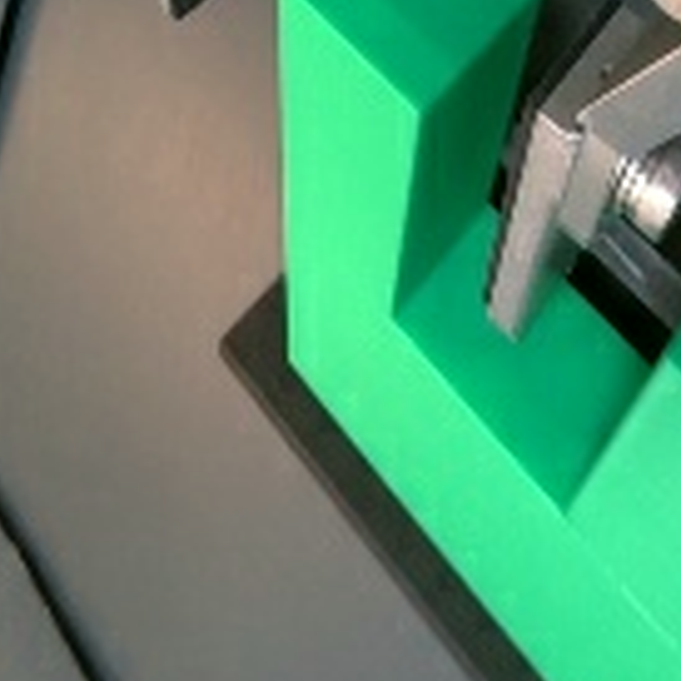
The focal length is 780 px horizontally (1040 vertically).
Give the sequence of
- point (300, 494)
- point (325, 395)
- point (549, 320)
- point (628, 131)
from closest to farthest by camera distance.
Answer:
1. point (628, 131)
2. point (549, 320)
3. point (325, 395)
4. point (300, 494)

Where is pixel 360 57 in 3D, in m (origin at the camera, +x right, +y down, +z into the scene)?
(0.003, -0.031, 0.113)

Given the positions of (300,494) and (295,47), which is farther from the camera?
(300,494)

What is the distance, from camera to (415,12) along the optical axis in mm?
116

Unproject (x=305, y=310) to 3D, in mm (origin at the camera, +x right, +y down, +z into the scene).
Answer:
(-8, -5, 180)

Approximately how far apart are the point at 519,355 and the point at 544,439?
0.042ft

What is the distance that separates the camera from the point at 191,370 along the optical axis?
10.47 inches

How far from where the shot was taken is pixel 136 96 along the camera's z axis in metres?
0.262

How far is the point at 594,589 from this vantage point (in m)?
0.142

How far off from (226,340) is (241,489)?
0.065 meters

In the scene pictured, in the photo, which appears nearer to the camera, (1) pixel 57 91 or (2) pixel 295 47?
(2) pixel 295 47

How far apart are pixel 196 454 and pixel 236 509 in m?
0.021

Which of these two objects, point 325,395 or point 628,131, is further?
point 325,395

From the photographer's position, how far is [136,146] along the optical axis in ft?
0.871

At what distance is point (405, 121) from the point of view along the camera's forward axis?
0.369 feet

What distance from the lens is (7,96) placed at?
0.297 metres

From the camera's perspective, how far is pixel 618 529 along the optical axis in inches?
4.92

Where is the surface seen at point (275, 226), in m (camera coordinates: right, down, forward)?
(-0.020, -0.027, 0.240)

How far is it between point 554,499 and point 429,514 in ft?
0.165

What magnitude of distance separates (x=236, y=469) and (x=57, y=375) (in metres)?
0.090

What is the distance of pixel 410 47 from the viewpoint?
4.48 inches

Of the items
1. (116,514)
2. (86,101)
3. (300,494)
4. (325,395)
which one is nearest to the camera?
(325,395)

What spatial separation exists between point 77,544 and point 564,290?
0.227m
